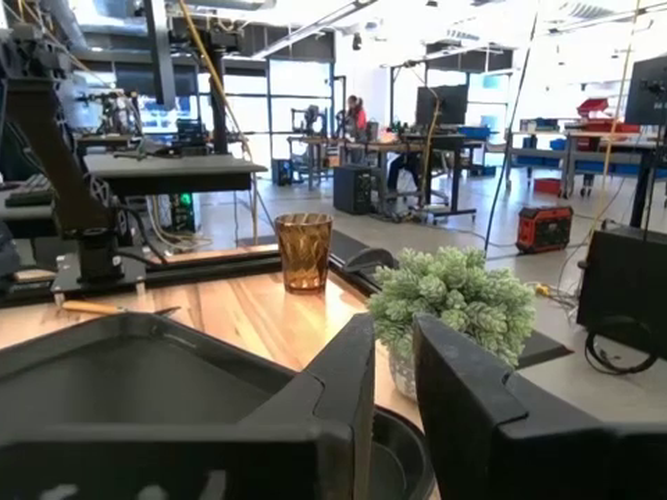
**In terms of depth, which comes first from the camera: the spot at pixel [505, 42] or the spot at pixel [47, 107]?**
the spot at pixel [47, 107]

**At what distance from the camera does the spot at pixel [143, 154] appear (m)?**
1.41 m

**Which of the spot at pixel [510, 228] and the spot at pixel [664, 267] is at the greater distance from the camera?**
the spot at pixel [510, 228]

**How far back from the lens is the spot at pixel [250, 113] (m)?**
5.54 m

